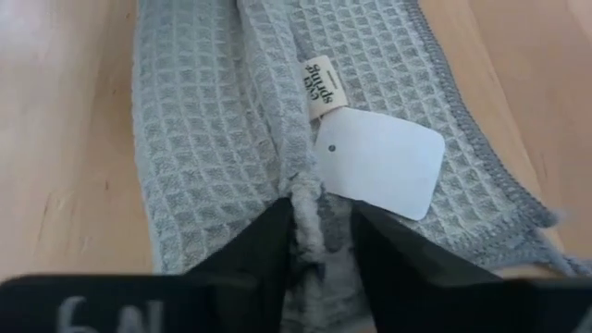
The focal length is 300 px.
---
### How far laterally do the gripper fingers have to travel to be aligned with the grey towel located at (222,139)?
Left: 4.1 cm.

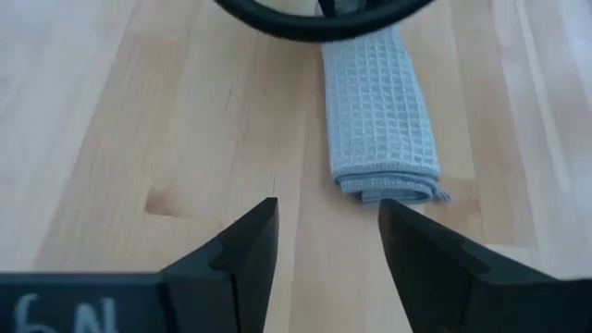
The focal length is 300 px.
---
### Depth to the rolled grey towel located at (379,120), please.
19.1 cm.

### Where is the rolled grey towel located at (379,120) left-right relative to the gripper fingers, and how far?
Right: 4.3 cm.

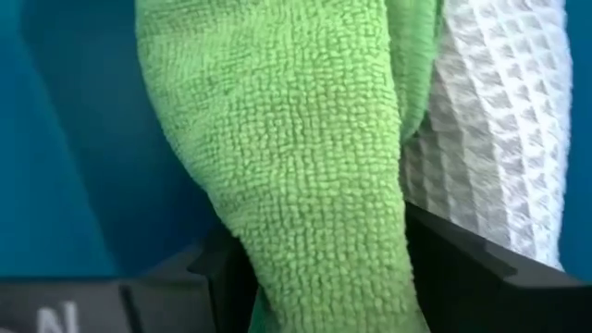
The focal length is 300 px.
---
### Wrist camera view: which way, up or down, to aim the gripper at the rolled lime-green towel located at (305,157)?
Up.

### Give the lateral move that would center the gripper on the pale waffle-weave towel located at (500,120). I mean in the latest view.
Right: 5.6 cm.

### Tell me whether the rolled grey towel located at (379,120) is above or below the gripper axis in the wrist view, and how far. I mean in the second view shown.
Up: 1.6 cm.

